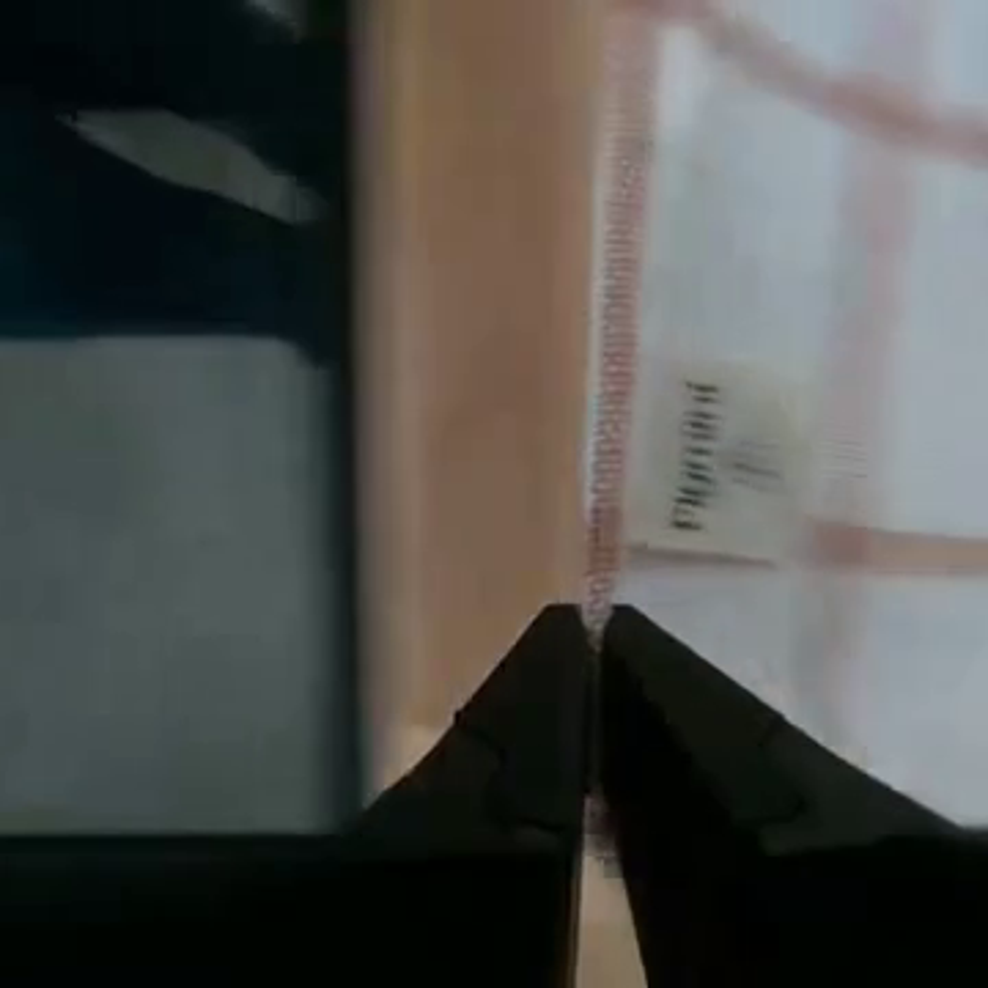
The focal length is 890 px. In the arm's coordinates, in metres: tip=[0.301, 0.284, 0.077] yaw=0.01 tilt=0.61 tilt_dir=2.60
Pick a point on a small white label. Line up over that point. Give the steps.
Small white label: pixel (714, 498)
Spot straight below the gripper: (769, 573)
Gap right in the image ≈ -0.010 m
Gap up in the image ≈ 0.015 m
Image right, in the arm's axes = (cos(yaw), sin(yaw)) = (cos(0.01), sin(0.01)) = (1.000, 0.010)
Image up, in the arm's axes = (-sin(yaw), cos(yaw)) = (-0.010, 1.000)
Move = gap right · image right + gap up · image up = -0.010 · (1.000, 0.010) + 0.015 · (-0.010, 1.000) = (-0.010, 0.015) m
Target = tip + move = (0.301, 0.284) + (-0.010, 0.015) = (0.291, 0.299) m
Length of the move = √((-0.010)² + 0.015²) = 0.018 m
Lined up to begin with (within 0.02 m)? 0.018 < 0.02, so yes
